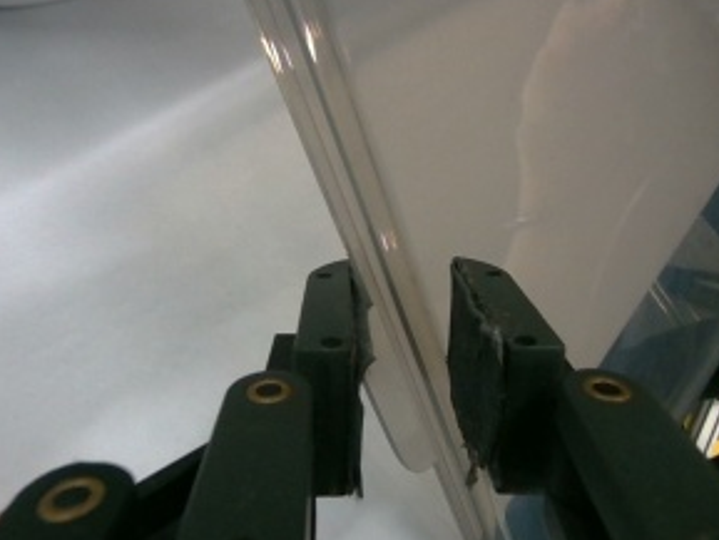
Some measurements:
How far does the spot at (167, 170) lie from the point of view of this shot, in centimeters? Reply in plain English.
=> Estimated at 13.5 centimetres.
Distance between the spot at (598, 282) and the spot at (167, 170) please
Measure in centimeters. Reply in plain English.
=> Approximately 15.7 centimetres.
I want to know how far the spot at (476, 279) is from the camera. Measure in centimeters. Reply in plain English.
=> I'd estimate 9.1 centimetres.
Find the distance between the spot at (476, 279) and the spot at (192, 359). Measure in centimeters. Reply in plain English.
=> It's about 7.4 centimetres.
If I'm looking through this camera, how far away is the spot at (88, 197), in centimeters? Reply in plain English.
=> Roughly 12.6 centimetres from the viewpoint.
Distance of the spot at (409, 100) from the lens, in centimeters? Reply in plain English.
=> It's about 16.7 centimetres away.
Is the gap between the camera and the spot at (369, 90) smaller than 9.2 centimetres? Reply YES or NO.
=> NO
